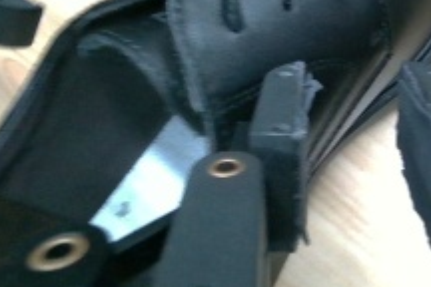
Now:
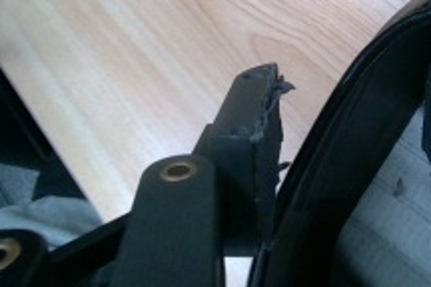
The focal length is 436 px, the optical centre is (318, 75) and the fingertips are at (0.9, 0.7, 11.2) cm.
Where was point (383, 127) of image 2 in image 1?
[108, 160]
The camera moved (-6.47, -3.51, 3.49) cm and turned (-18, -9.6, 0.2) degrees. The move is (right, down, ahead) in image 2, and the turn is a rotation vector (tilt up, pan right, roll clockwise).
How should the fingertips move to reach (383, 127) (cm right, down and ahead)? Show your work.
Same point in image 1: (108, 160)
Lens distortion: small
With the camera's turn undone = (108, 160) rotated by (18, 9.6, -0.2) degrees = (194, 21)
Parallax in x = 194 − 383 = -189 px
Pixels from centre = 194 − 318 = -124 px
Depth = (focal length × move right − pixels from centre × move ahead) / parallax = (436 × (-6.47) − (-124) × 3.49) / (-189) = (-2820.92 − (-432.76)) / (-189) = -2388.16 / (-189) = 12.6 cm
Right of the camera = (x − centre x) × depth / focal length = (383 − 318) × 12.6 / 436 = 1.9 cm
Down from the camera = (y − centre y) × depth / focal length = (127 − 75) × 12.6 / 436 = 1.5 cm
From the fingertips = (right, down, depth) − fingertips = (1.9, 1.5, 12.6) − (0.9, 0.7, 11.2) = (1.0, 0.8, 1.4) cm
Between the fingers? maybe
